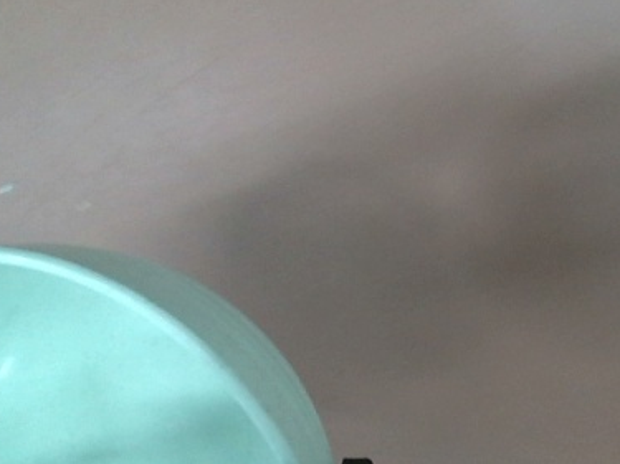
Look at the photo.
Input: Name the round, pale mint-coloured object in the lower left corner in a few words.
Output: A bowl
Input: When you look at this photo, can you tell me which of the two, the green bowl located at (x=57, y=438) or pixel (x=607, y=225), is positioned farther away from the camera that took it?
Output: pixel (x=607, y=225)
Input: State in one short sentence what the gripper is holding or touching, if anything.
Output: The gripper isn't visibly holding or touching anything.
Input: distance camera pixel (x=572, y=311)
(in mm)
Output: 279 mm
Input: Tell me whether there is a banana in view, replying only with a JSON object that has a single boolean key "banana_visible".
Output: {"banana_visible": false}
